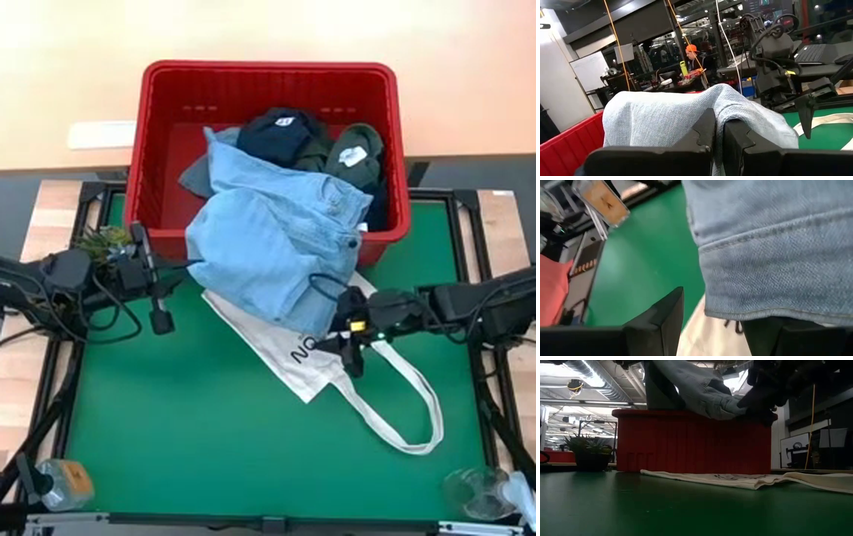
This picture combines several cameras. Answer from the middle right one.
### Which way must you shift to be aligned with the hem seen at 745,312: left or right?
Right.

